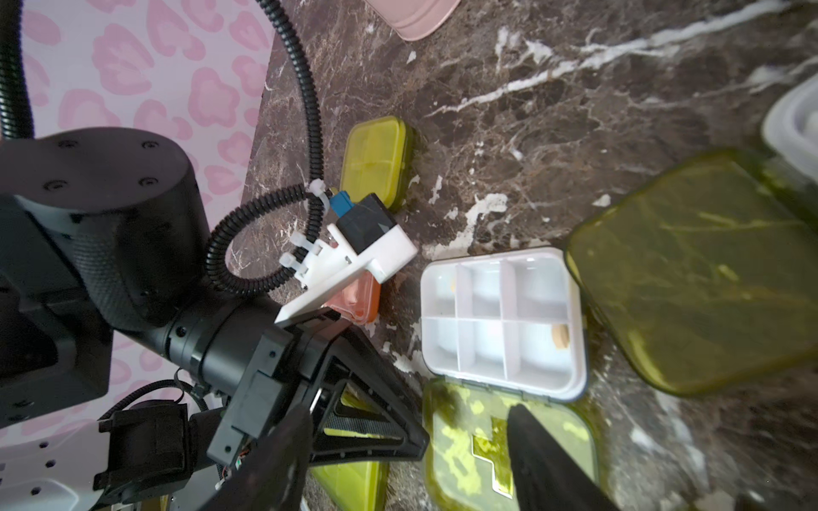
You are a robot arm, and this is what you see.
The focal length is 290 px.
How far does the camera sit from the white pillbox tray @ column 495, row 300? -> I'd estimate 15.5 centimeters.
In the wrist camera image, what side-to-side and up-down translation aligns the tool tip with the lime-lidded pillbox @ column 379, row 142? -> Roughly 2.3 centimeters to the left and 6.1 centimeters up.
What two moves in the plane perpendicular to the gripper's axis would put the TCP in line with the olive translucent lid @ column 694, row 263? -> The in-plane displacement from the gripper axis to the olive translucent lid @ column 694, row 263 amounts to 11.6 centimeters to the right and 3.4 centimeters up.
